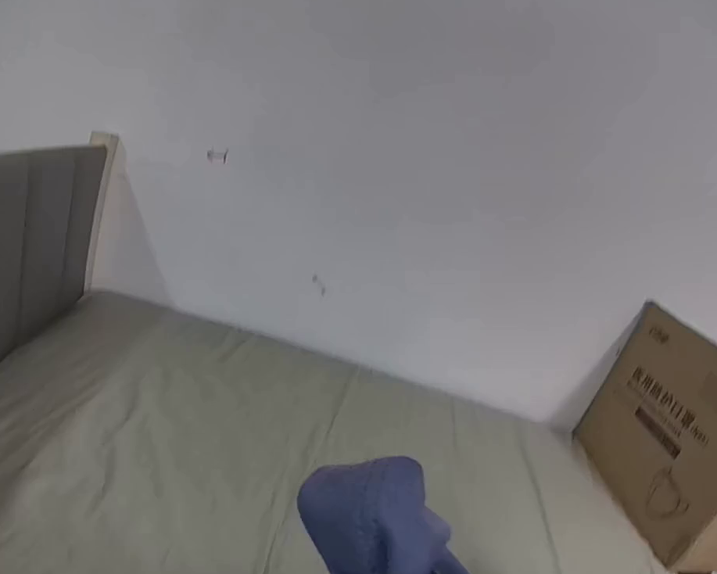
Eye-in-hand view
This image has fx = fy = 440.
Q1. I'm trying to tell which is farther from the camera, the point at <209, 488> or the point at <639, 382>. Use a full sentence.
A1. Of the pair the point at <209, 488> and the point at <639, 382>, the one farther out is the point at <639, 382>.

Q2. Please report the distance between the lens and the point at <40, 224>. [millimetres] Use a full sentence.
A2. The camera's distance to the point at <40, 224> comes out to 714 millimeters.

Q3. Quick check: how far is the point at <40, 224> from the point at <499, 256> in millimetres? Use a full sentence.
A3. Taking depth into account, the point at <40, 224> and the point at <499, 256> are 1042 millimeters apart.

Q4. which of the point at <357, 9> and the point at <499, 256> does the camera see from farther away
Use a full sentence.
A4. Of the point at <357, 9> and the point at <499, 256>, the one farther from the camera is the point at <499, 256>.

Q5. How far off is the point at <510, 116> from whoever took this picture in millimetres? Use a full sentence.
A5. Along the camera's viewing axis, the point at <510, 116> is 1016 millimeters out.

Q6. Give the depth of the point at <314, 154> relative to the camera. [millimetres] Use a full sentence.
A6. The image puts the point at <314, 154> at a depth of 1027 millimeters.

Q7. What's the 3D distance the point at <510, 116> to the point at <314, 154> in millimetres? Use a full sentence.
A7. The 3D distance between the point at <510, 116> and the point at <314, 154> comes to 476 millimeters.

